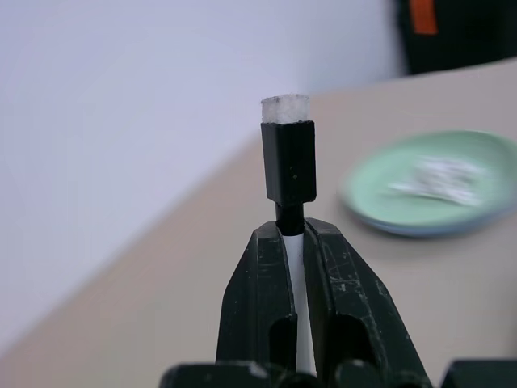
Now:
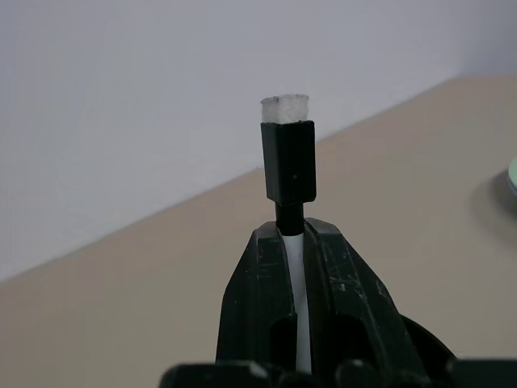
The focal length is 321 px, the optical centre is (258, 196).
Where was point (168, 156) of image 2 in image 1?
[66, 240]
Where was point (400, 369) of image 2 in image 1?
on the gripper
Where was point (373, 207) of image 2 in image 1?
hidden
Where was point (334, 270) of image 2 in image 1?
on the gripper
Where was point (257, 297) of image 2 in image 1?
on the gripper
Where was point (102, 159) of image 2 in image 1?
out of view
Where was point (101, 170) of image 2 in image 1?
out of view
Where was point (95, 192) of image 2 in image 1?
out of view
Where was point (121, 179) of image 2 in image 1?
[18, 282]
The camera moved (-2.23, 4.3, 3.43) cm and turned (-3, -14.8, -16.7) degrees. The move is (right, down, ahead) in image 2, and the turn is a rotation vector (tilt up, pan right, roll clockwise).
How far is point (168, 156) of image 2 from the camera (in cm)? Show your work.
Match in image 1: (66, 240)
Lens distortion: small
Corrected for the turn = (66, 240) rotated by (3, 14.8, 16.7) degrees = (163, 180)
Shift in y = 180 − 156 = 24 px
Pixels from centre = 180 − 196 = -16 px
Depth = (focal length × move down − pixels from centre × move ahead) / shift = (321 × 4.3 − (-16) × 3.43) / 24 = (1380.3 − (-54.88)) / 24 = 1435.18 / 24 = 59.8 cm
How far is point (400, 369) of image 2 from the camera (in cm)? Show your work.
Match in image 1: it moves with the camera, so can't triangulate
Estimated depth ≈ 5.6 cm
